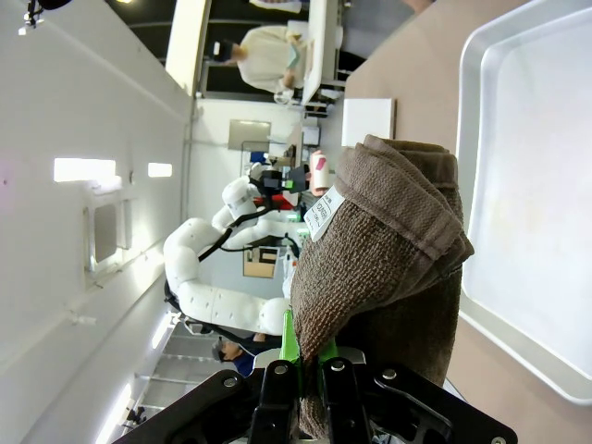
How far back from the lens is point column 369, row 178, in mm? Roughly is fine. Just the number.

113

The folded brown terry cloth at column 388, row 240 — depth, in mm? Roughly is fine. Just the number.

111

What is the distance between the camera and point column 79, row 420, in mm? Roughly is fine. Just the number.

2428

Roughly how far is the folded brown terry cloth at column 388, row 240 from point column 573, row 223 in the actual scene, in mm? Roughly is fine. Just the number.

272

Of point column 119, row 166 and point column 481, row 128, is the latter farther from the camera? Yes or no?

No.

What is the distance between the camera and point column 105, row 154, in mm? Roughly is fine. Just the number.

3138

